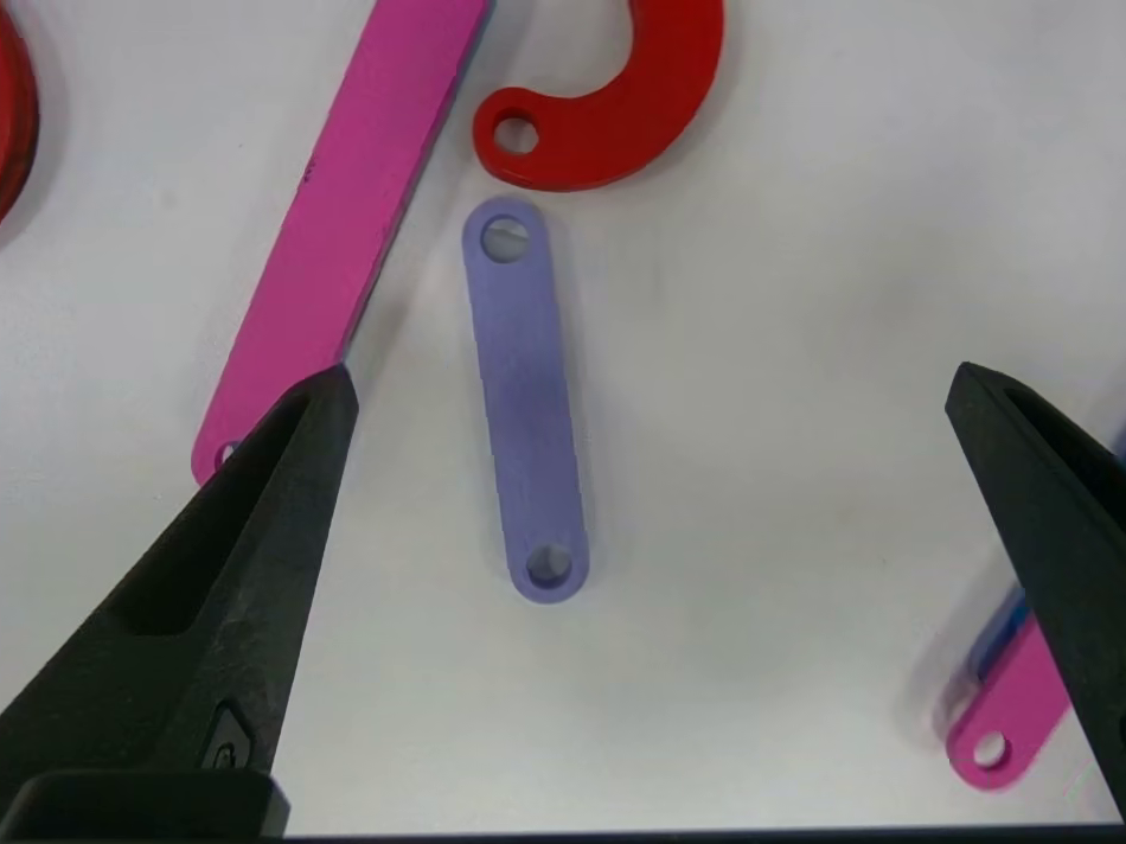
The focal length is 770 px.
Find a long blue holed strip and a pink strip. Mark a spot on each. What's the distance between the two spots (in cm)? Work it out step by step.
Long blue holed strip: at (510, 280), depth ≈ 16.3 cm
Pink strip: at (357, 223), depth ≈ 15.5 cm
Difference across the image ≈ 3.2 cm
Depth difference = 16.3 - 15.5 = 0.8 cm
Straight-line distance = √(difference across the image² + depth difference²) = √(3.2² + 0.8²) = 3.3 cm
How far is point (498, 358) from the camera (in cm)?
16.4
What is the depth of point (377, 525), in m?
0.170
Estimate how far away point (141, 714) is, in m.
0.067
